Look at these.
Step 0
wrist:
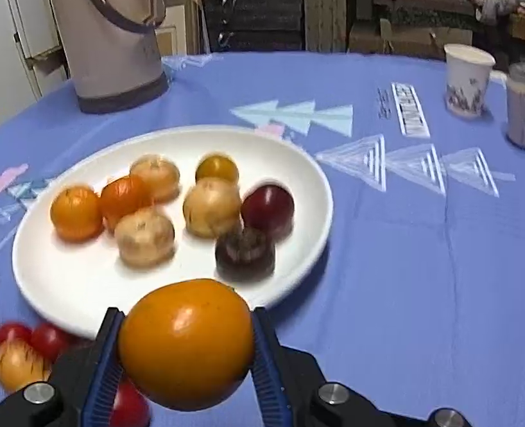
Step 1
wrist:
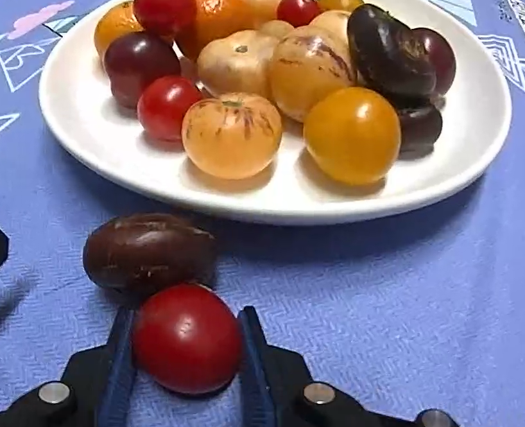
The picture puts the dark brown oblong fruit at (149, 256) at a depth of 109 millimetres.
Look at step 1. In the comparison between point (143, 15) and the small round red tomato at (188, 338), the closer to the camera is the small round red tomato at (188, 338).
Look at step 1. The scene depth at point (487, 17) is 331 millimetres.
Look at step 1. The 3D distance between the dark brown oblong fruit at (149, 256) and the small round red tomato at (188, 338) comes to 26 millimetres.
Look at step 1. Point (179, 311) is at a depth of 104 millimetres.
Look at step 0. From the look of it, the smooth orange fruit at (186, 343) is 96 millimetres from the camera.
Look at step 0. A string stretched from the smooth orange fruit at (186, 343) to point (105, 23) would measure 543 millimetres.
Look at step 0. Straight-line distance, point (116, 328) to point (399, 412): 172 millimetres.
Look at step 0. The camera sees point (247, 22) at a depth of 1419 millimetres.
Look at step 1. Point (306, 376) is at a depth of 89 millimetres.
